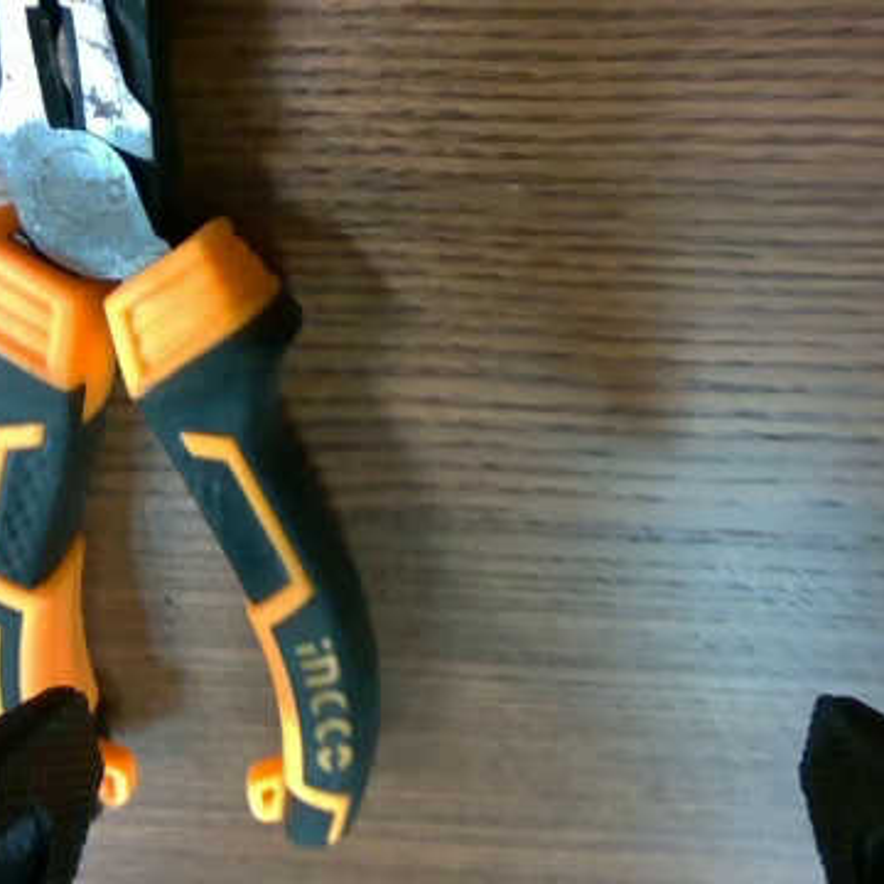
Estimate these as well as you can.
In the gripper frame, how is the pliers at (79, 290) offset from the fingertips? Left: 1.7 inches, up: 1.9 inches, forward: 0.8 inches
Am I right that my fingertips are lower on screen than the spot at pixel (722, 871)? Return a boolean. False
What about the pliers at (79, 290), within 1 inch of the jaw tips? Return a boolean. False
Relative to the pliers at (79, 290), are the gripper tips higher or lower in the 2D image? Lower
